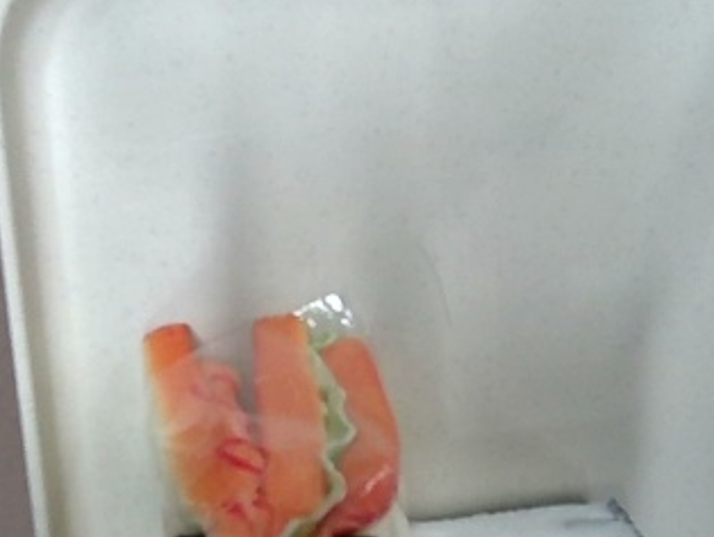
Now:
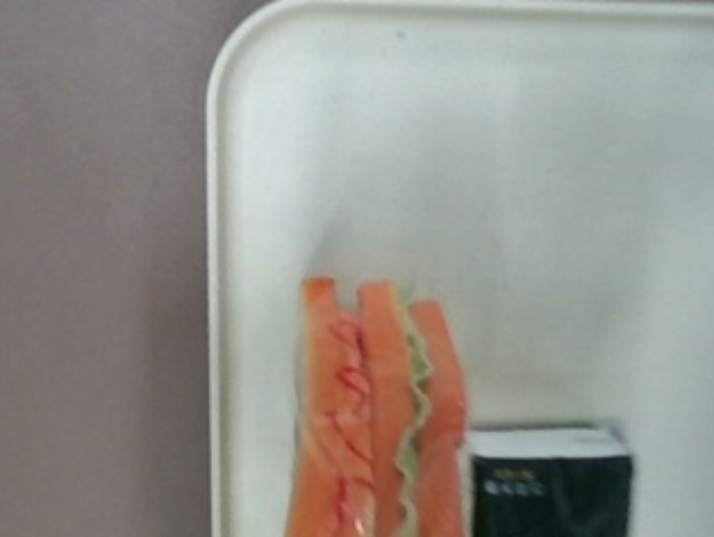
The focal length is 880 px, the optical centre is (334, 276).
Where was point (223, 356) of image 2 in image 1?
[55, 443]
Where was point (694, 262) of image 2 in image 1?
[706, 261]
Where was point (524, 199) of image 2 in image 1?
[461, 189]
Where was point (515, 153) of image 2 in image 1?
[443, 125]
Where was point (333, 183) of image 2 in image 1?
[186, 185]
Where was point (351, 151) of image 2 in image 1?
[208, 138]
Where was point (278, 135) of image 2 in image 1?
[100, 122]
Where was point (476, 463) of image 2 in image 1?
out of view
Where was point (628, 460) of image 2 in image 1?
out of view
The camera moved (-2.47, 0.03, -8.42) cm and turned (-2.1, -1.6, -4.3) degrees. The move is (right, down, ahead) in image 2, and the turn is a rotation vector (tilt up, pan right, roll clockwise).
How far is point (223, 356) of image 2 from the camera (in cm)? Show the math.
Same point in image 1: (55, 443)
Lens distortion: small
Corrected for the turn = (55, 443) rotated by (2.1, 1.6, 4.3) degrees = (73, 388)
Disparity in x = 73 - 223 = -150 px
Pixels from centre = 73 - 334 = -261 px
Depth = (focal length * move right - pixels from centre * move ahead) / disparity = (880 * (-2.47) - (-261) * (-8.42)) / (-150) = (-2173.6 - 2197.62) / (-150) = -4371.22 / (-150) = 29.1 cm
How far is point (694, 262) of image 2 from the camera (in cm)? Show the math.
Same point in image 1: (706, 261)
Lens distortion: small
Corrected for the turn = (706, 261) rotated by (2.1, 1.6, 4.3) degrees = (737, 258)
Disparity in x = 737 - 694 = 43 px
Pixels from centre = 737 - 334 = 403 px
Depth = (focal length * move right - pixels from centre * move ahead) / disparity = (880 * (-2.47) - 403 * (-8.42)) / 43 = (-2173.6 - (-3393.26)) / 43 = 1219.66 / 43 = 28.4 cm
